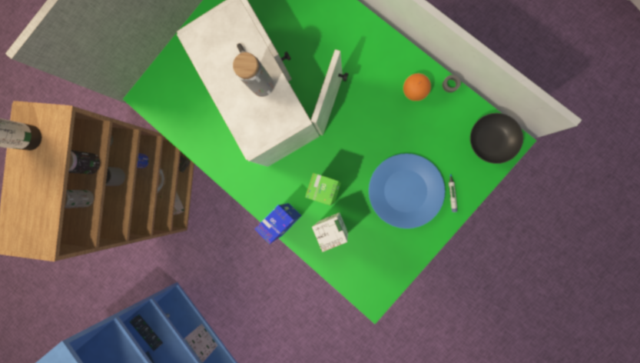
Find the distance between pixel x=161, y=96 and the camera. Answer: 45.6 inches.
Am I right that the jar near x=253, y=74 is closer to the camera than the box near x=323, y=189, or not? (Y/N) Answer: Y.
What's the depth of pixel x=221, y=200 in this frame? Answer: 80.8 inches.
How far back from the lens is pixel x=335, y=87? Answer: 40.2 inches.
Is pixel x=90, y=141 or pixel x=306, y=146 the nearer one? Answer: Pixel x=306, y=146.
Report the point-to-point distance between pixel x=306, y=146 and pixel x=161, y=96. Answer: 20.6 inches.
Camera distance of pixel x=427, y=177? Answer: 41.7 inches.
